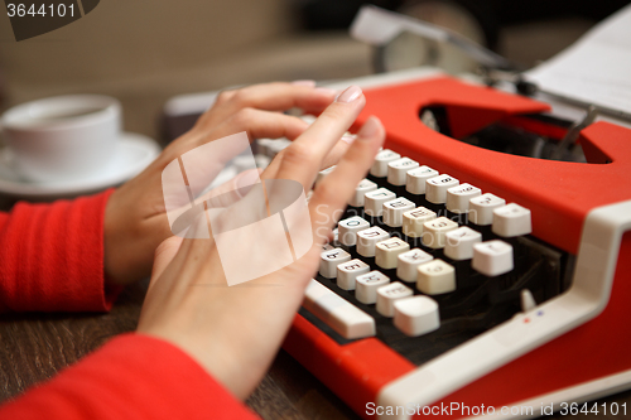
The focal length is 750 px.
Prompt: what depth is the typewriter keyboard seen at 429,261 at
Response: Estimated at 352 millimeters.

